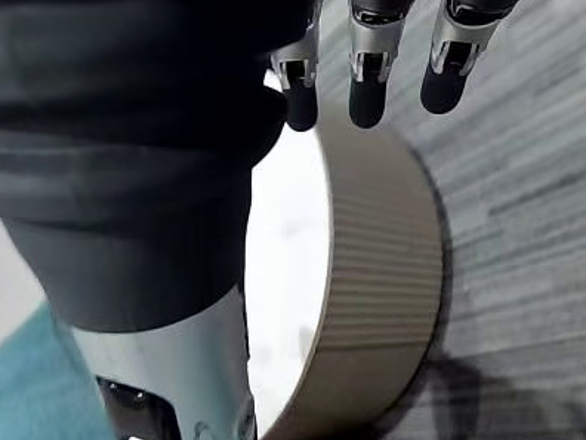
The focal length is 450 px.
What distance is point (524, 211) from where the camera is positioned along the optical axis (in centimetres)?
59.6

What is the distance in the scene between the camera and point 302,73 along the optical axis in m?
0.156

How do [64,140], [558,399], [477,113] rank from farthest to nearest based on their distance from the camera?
[477,113] → [558,399] → [64,140]

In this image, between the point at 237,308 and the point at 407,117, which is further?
the point at 407,117

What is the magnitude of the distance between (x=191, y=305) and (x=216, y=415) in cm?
2.4

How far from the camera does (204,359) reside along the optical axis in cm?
7.2

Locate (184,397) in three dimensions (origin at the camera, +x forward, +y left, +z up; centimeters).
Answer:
(7.3, 1.8, -2.9)

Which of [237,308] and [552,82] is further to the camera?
[552,82]

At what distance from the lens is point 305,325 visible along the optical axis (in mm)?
577

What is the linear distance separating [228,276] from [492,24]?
0.120 metres

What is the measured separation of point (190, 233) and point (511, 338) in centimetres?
62.8

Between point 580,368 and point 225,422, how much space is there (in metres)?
0.585

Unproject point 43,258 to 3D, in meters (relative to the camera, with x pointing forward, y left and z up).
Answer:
(0.061, 0.034, -0.005)

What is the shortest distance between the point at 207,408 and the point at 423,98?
0.506ft

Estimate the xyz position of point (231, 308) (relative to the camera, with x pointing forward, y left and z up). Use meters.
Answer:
(0.074, 0.010, -0.015)

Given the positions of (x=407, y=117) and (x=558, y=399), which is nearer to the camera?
(x=558, y=399)

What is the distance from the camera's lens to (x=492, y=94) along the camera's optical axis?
0.659 m

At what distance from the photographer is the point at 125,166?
5.3 cm

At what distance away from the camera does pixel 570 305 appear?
1.779ft

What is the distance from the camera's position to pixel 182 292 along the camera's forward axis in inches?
2.55

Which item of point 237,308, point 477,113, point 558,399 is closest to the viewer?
point 237,308

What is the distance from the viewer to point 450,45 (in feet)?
0.491
